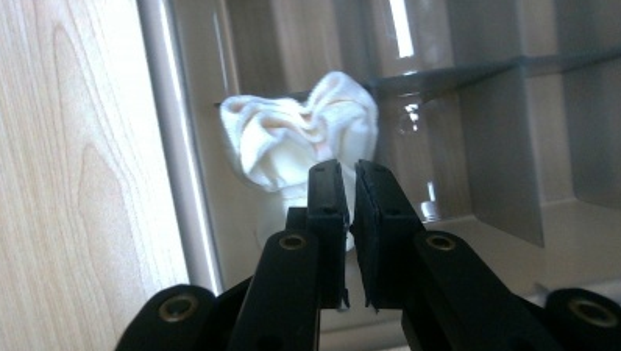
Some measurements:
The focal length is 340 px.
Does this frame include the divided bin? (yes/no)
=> yes
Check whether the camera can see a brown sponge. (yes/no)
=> no
